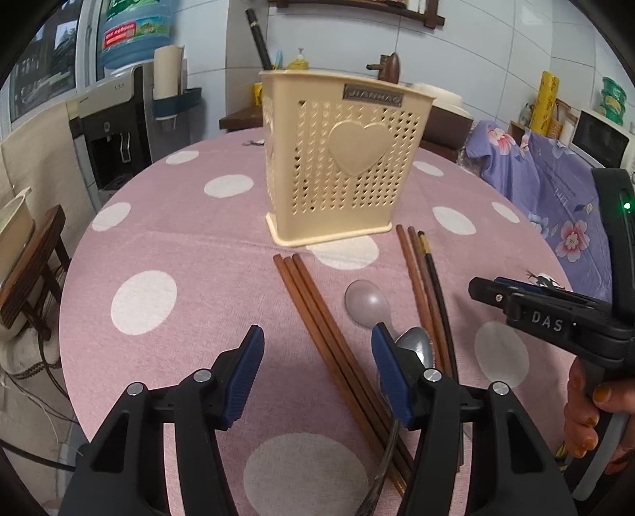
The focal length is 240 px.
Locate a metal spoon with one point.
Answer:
[416, 348]

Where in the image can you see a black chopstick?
(258, 35)

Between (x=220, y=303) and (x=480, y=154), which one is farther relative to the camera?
(x=480, y=154)

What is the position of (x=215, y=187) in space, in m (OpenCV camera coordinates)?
(-0.141, -0.108, 0.302)

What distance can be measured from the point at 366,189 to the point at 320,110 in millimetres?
89

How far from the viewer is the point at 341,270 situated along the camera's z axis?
0.214m

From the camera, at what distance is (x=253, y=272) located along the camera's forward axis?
0.667 ft

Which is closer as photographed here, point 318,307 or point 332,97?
point 332,97

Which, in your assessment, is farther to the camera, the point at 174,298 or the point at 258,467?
the point at 174,298

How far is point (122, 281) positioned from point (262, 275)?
14.2cm

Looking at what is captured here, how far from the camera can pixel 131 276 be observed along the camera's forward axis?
183mm

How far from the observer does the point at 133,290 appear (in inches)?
6.80

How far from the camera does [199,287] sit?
0.607 feet

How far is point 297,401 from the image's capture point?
0.133 metres

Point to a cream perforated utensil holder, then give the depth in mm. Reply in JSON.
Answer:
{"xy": [342, 158], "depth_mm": 178}

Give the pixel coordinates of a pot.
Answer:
(24,254)

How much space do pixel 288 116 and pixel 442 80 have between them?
1171 millimetres

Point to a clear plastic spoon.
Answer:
(366, 304)

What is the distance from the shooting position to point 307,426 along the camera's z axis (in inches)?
4.78

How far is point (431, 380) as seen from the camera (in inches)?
2.76

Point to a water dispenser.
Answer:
(119, 119)

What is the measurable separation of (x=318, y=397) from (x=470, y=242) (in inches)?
10.37

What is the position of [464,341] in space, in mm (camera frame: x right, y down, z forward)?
(121, 62, 168)
